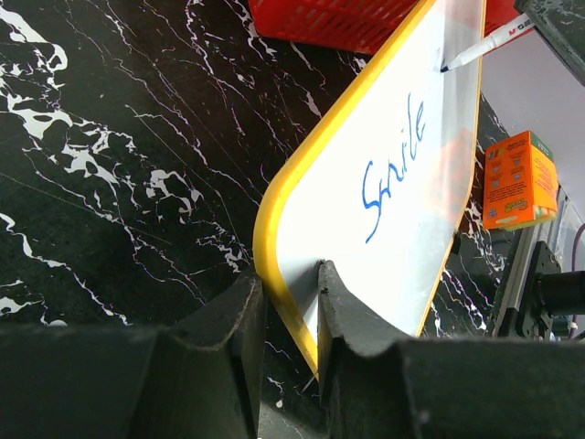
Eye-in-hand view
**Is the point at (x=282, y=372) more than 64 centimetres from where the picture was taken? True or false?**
false

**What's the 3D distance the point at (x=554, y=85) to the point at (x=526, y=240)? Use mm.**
around 282 millimetres

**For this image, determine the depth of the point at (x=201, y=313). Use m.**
around 0.089 metres

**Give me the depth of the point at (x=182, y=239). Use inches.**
around 10.5 inches

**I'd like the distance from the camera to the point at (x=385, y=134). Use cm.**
around 17.7 centimetres

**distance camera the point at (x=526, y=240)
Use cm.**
around 58.2 centimetres

